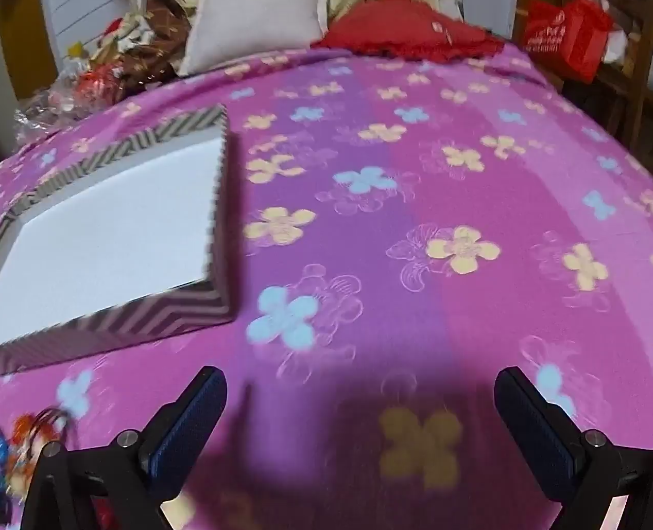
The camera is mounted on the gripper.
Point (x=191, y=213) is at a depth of 216 millimetres.
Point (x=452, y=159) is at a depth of 232 millimetres.
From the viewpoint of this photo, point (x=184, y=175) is 246 millimetres away.
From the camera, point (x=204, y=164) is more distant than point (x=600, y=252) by 83 millimetres.
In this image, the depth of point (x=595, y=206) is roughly 196 millimetres.
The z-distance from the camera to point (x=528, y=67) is 402 millimetres.
